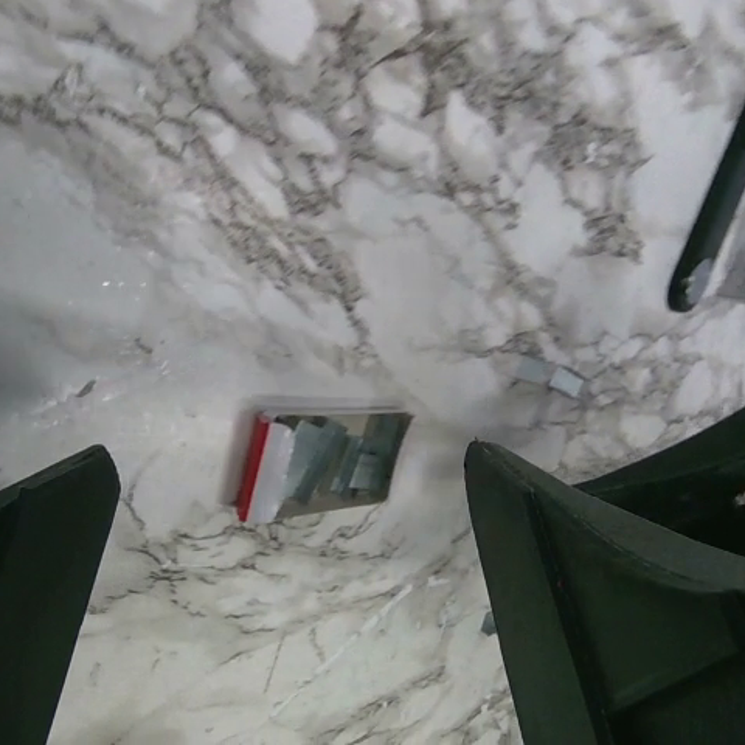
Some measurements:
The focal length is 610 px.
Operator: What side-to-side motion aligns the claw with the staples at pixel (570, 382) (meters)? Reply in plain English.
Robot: Measured left/right from the fingertips, the staples at pixel (570, 382) sits 0.147 m to the right.
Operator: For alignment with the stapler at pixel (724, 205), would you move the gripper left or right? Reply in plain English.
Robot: To bring the tool in line with the stapler at pixel (724, 205), nudge it right.
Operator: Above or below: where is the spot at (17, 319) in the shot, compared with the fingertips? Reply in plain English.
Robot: The spot at (17, 319) appears above the fingertips in the shot.
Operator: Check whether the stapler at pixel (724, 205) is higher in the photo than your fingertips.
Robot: Yes.
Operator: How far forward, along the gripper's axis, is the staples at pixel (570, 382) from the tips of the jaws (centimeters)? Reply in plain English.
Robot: In the gripper's forward direction, the gap from the tips to the staples at pixel (570, 382) measures 13.1 cm.
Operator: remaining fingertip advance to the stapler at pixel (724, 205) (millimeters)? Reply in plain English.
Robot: The approach depth from the fingertips to the stapler at pixel (724, 205) is about 229 mm.
